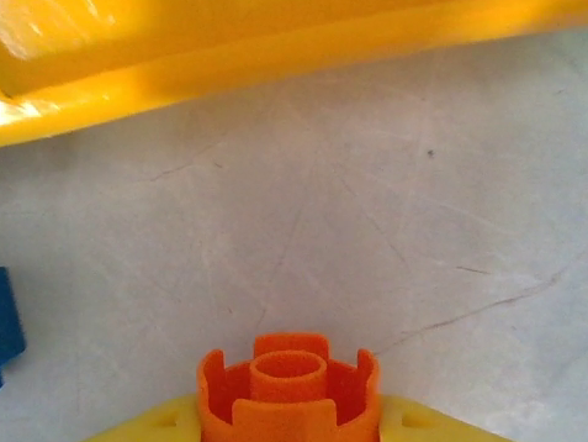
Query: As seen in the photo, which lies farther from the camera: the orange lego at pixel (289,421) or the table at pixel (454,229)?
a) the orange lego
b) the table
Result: b) the table
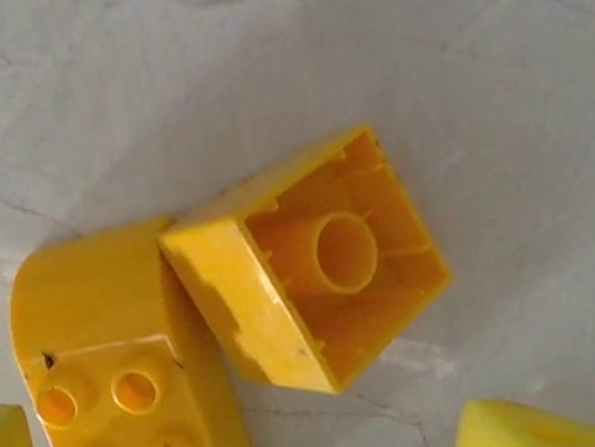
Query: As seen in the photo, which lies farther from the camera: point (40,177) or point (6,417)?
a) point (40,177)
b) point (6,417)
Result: a) point (40,177)
